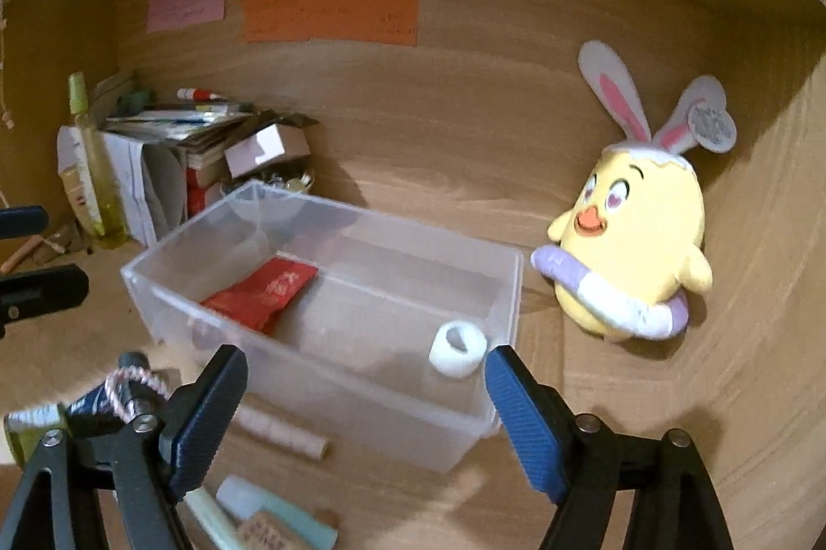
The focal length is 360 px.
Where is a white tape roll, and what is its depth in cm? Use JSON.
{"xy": [457, 350], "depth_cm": 25.1}
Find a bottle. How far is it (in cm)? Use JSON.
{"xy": [94, 167], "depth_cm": 30.4}
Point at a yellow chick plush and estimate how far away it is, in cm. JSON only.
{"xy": [629, 239], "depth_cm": 21.4}
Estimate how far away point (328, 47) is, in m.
0.34
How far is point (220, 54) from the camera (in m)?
0.37
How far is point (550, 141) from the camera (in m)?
0.32
